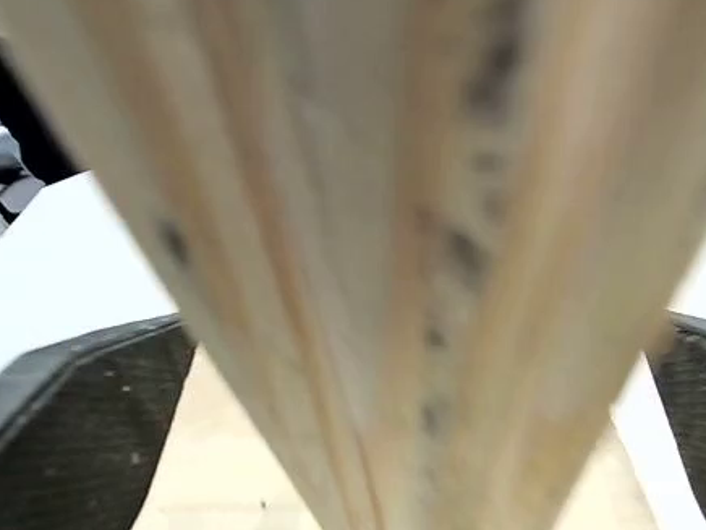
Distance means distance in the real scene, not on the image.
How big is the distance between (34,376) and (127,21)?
4.6 cm

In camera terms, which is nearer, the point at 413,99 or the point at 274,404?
the point at 413,99

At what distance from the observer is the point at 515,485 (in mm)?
67

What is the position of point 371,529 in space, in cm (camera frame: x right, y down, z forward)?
(0.3, 4.4, 7.9)

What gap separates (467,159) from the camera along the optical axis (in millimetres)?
42

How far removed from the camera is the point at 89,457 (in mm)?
69

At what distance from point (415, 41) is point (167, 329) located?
0.216 feet

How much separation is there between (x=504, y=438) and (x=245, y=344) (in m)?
0.034

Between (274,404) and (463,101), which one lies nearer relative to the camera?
(463,101)

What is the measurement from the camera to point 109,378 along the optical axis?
7.3 cm

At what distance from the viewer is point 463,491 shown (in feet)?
0.224

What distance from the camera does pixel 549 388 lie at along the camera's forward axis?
0.055 metres

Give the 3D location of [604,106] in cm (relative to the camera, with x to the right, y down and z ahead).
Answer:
(2.0, -1.3, 3.9)

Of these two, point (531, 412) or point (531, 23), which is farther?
point (531, 412)

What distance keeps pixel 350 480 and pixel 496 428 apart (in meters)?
0.024

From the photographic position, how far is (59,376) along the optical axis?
65mm

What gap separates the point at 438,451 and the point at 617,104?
46mm

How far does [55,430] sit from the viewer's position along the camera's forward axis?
63 mm

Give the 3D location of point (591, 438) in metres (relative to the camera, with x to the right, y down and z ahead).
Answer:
(0.031, 0.023, 0.060)

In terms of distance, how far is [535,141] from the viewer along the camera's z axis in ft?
0.133
